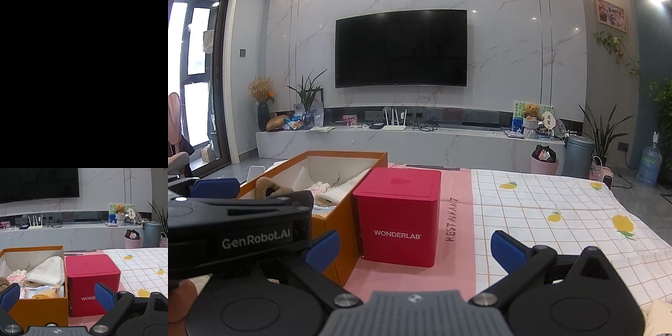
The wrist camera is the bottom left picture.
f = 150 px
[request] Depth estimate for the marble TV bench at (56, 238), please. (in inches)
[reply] About 75.2 in
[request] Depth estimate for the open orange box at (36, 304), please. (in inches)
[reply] About 9.2 in
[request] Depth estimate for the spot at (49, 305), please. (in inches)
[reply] About 9.4 in
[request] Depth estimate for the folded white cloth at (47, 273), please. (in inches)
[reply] About 18.1 in
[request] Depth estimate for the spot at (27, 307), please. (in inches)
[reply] About 9.1 in
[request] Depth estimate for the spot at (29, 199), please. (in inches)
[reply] About 72.8 in
